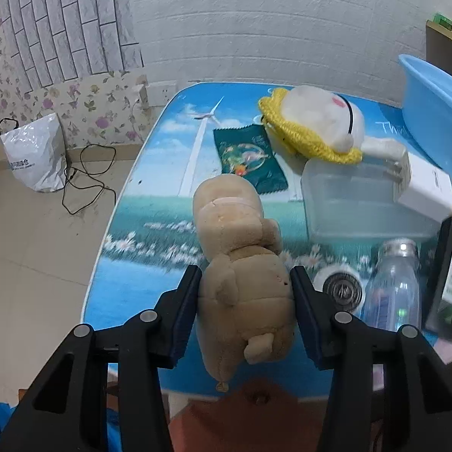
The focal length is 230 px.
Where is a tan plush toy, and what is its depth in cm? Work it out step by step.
Position in the image: (239, 262)
Edges: (199, 283), (289, 280)
Apparent size = sqrt((289 - 199)^2 + (283 - 280)^2) = 90 px
Actual size: about 4.1 cm
Depth = focal length * actual size / apparent size = 230 * 4.1 / 90 = 10.5 cm
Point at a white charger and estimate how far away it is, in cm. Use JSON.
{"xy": [423, 185], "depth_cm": 12.1}
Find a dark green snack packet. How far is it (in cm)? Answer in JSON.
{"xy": [249, 159], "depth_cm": 19.4}
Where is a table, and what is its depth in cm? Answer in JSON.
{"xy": [151, 223], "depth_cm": 16.7}
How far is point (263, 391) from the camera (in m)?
0.099
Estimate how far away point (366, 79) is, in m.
0.601
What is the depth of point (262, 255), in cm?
10.3
